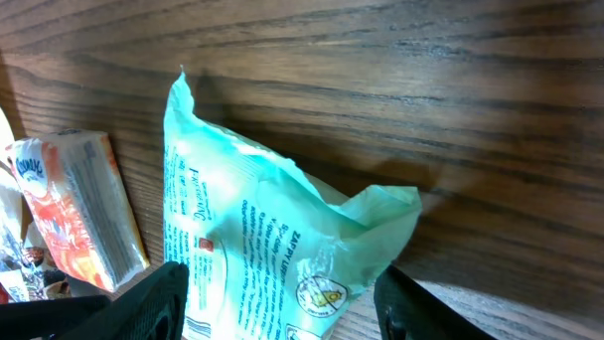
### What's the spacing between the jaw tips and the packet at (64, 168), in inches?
4.1

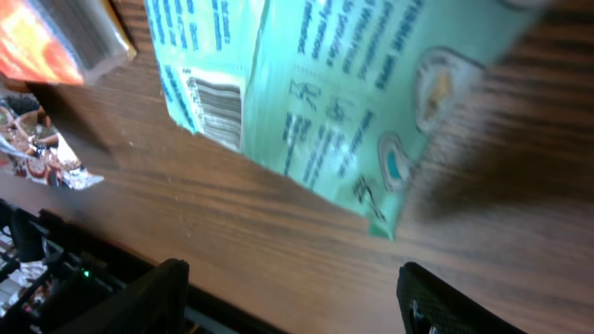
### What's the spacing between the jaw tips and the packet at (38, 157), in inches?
6.3

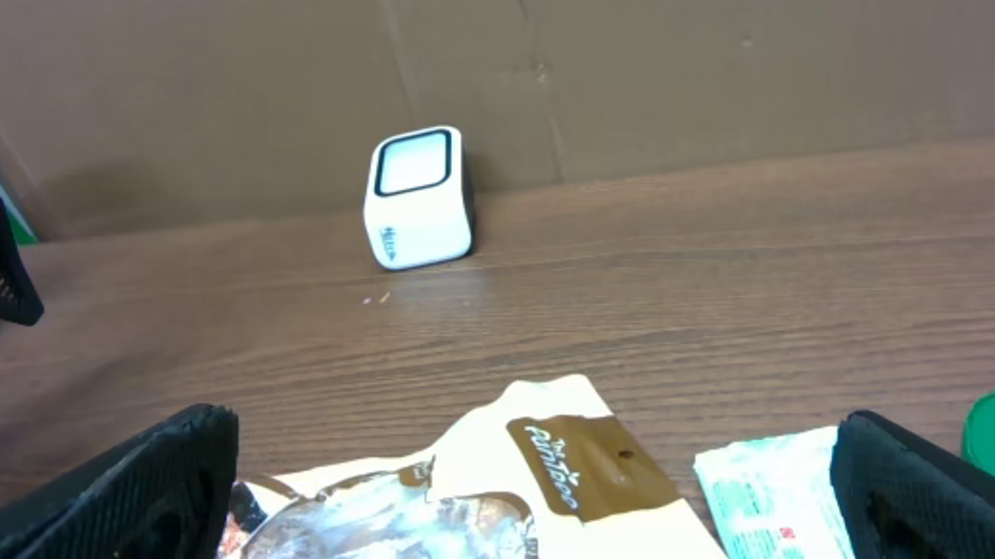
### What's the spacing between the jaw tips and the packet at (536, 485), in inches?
8.0

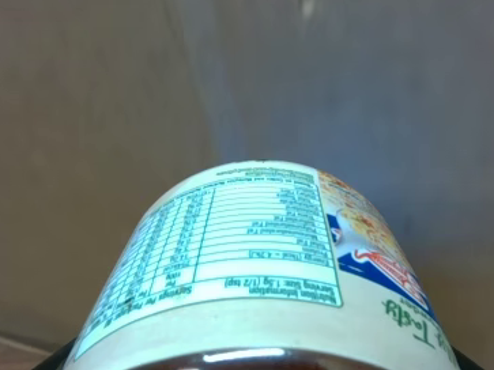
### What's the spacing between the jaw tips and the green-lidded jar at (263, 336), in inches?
1.5

